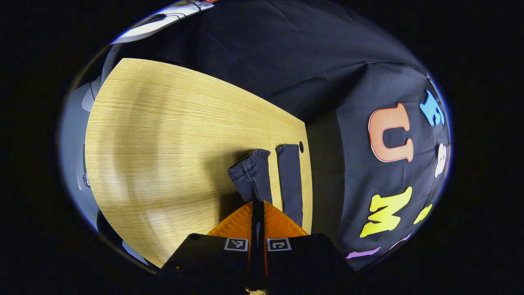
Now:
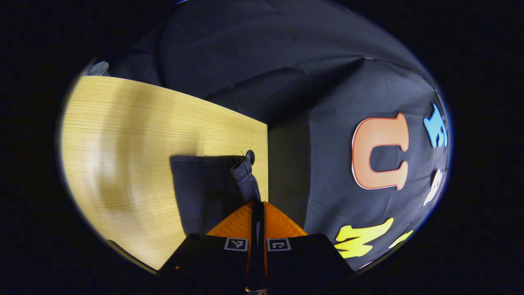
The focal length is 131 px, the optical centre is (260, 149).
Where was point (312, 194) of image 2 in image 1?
[347, 170]
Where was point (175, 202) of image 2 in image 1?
[275, 176]
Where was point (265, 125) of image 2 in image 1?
[303, 123]
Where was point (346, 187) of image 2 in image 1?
[370, 163]
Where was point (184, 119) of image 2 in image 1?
[271, 119]
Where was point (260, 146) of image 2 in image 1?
[302, 138]
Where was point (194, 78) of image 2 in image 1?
hidden
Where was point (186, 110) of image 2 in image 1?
[270, 113]
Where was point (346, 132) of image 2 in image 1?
[363, 122]
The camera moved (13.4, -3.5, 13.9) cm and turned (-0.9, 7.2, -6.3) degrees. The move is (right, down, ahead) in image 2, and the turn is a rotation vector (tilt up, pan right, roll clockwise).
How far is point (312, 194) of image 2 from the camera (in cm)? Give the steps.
In image 1: (347, 170)
Lens distortion: too large to triangulate
Estimated depth ≈ 38.9 cm
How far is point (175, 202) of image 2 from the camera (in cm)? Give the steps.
In image 1: (275, 176)
Lens distortion: too large to triangulate
Estimated depth ≈ 17.4 cm
